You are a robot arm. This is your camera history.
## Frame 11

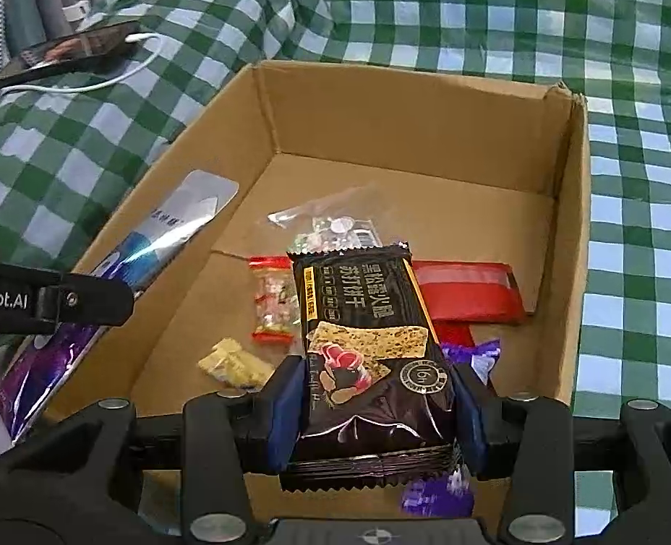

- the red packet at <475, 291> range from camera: 35 cm.
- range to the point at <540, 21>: 55 cm.
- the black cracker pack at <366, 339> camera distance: 15 cm.
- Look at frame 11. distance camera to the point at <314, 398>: 13 cm.
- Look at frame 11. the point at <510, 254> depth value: 38 cm.
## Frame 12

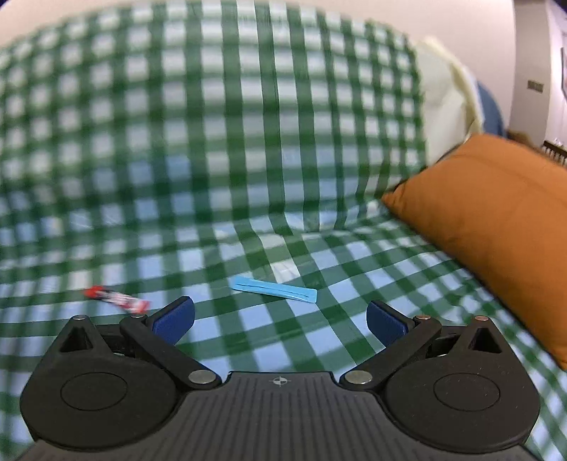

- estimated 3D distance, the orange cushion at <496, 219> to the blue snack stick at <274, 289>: 36 cm.
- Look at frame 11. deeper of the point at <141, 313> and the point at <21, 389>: The point at <141, 313>.
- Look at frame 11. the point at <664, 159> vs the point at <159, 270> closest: The point at <159, 270>.
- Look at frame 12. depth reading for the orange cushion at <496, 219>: 31 cm.
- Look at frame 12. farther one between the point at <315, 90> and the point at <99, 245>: The point at <315, 90>.
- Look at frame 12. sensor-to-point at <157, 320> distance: 9 cm.
